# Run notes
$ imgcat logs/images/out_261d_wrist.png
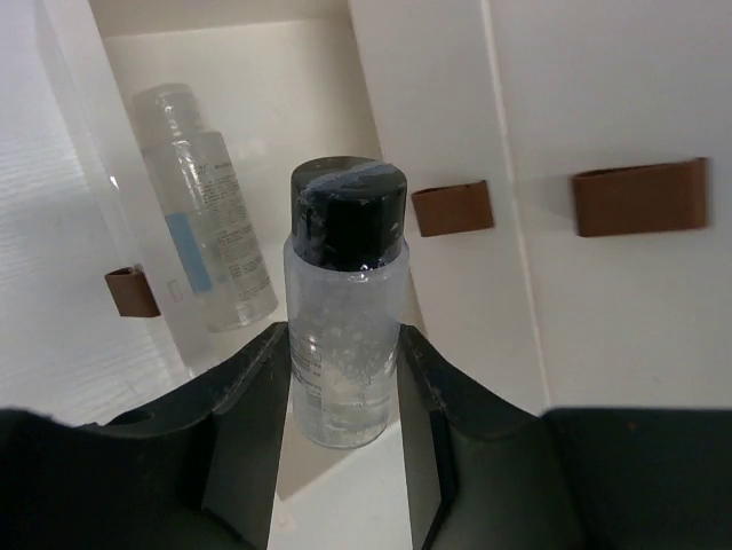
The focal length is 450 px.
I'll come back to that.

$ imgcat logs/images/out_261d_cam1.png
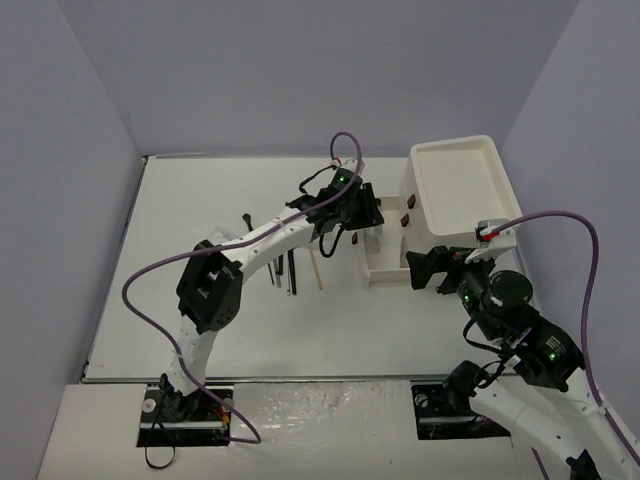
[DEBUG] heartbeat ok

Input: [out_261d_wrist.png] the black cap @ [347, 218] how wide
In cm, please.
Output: approximately 2.7 centimetres
